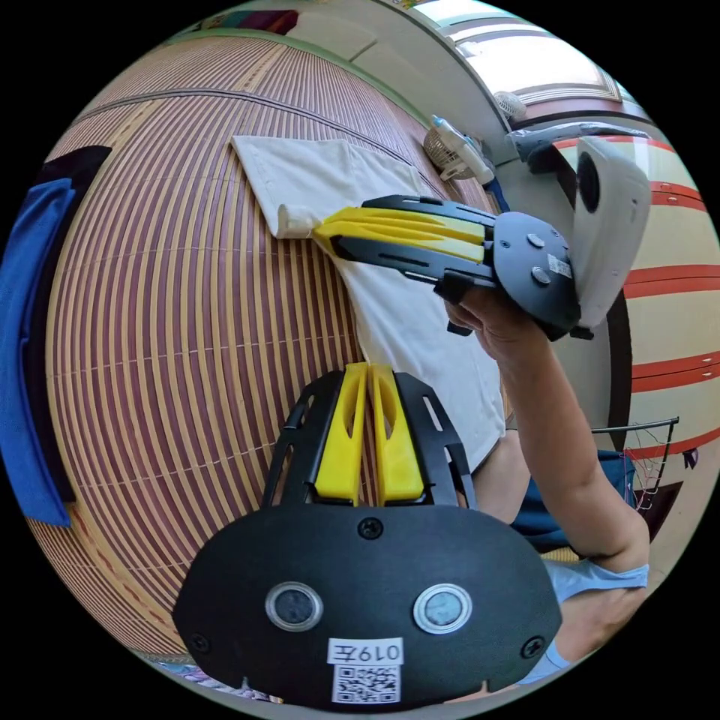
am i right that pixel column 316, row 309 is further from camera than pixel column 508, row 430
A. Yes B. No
B
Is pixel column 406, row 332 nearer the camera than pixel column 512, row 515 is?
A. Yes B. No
A
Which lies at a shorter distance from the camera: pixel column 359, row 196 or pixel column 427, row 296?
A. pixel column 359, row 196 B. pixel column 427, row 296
A
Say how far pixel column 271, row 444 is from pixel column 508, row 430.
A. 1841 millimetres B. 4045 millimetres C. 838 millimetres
C
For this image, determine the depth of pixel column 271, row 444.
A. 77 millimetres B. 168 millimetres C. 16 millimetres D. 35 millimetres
B
